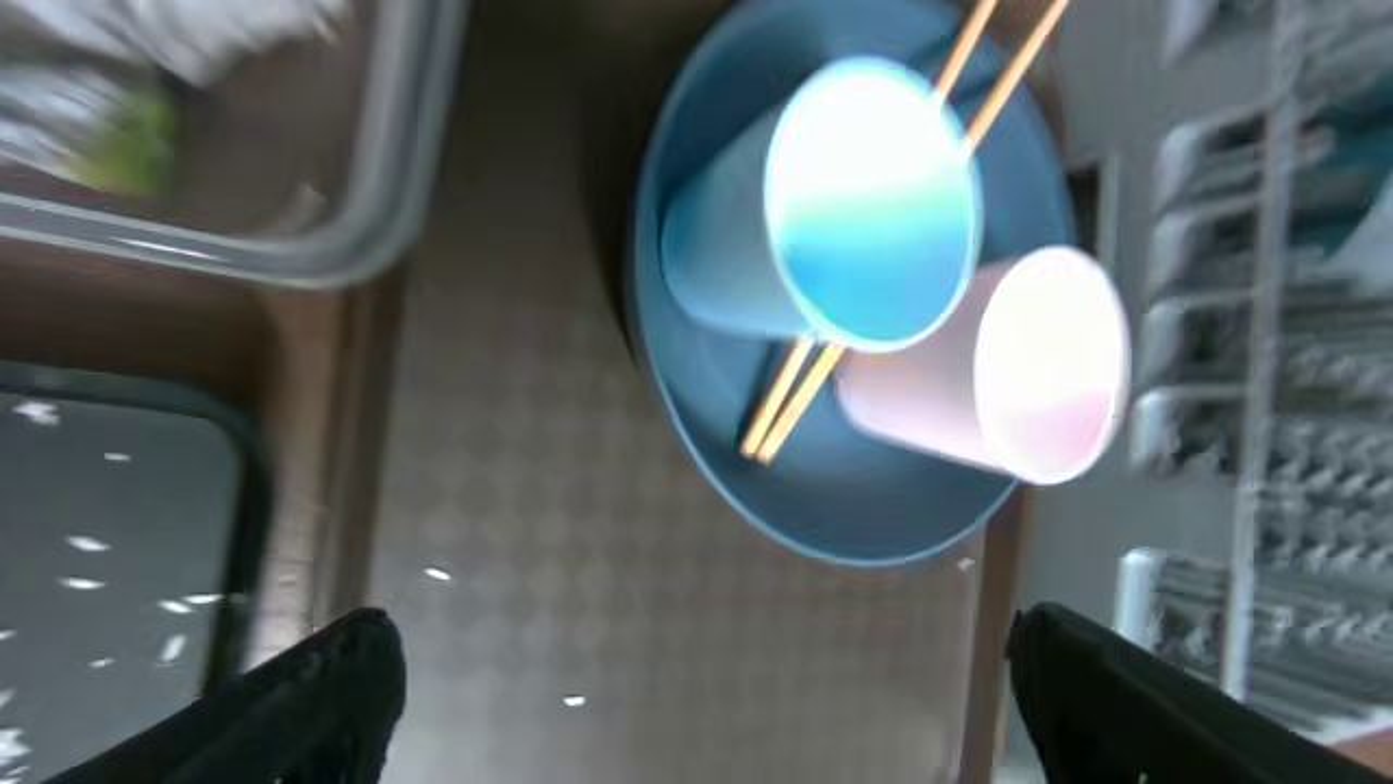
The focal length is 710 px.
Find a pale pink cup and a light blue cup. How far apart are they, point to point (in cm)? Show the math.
Pale pink cup: pixel (980, 388), depth ≈ 22.2 cm
Light blue cup: pixel (823, 225), depth ≈ 23.4 cm
Gap across the image ≈ 7.2 cm
Depth gap = 23.4 - 22.2 = 1.2 cm
Straight-line distance = √(gap across the image² + depth gap²) = √(7.2² + 1.2²) = 7.3 cm
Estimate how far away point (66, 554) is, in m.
0.175
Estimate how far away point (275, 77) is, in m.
0.195
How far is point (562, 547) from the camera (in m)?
0.239
